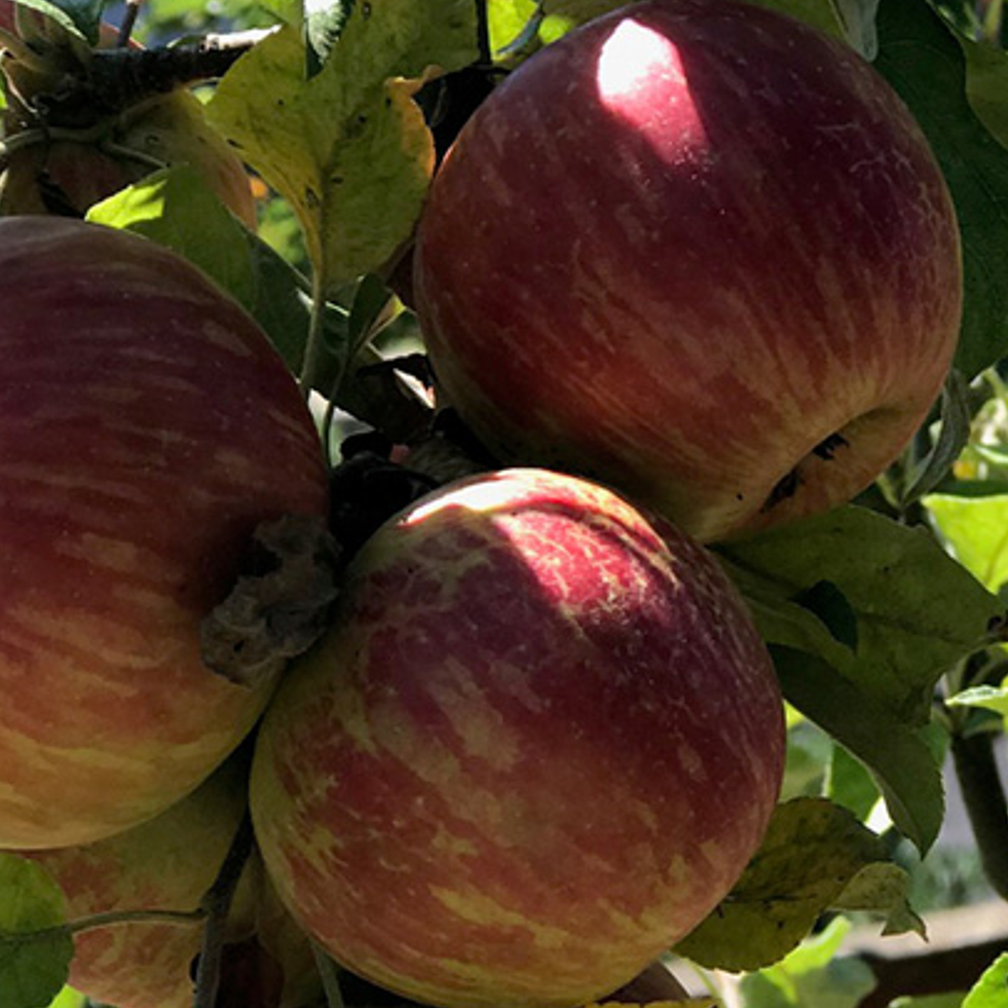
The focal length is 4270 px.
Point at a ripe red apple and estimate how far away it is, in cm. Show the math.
Position in the image: (695, 267)
Edge pixels: (439, 172), (952, 357)
Span in pixels = sqrt((952 - 439)^2 + (357 - 172)^2) = 545 px
Real span ≈ 7.8 cm
Distance = focal length * real span / span in pixels = 4270 * 7.8 / 545 = 61.1 cm
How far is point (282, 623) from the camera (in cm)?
58.1
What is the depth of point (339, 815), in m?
0.580
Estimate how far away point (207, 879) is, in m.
0.632
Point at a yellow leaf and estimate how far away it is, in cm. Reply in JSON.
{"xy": [349, 118], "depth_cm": 61.4}
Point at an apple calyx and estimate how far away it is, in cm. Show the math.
Position in the image: (272, 601)
Edge pixels: (225, 680), (322, 521)
Span in pixels = sqrt((322 - 225)^2 + (680 - 521)^2) = 186 px
Real span ≈ 2.5 cm
Distance = focal length * real span / span in pixels = 4270 * 2.5 / 186 = 57.4 cm
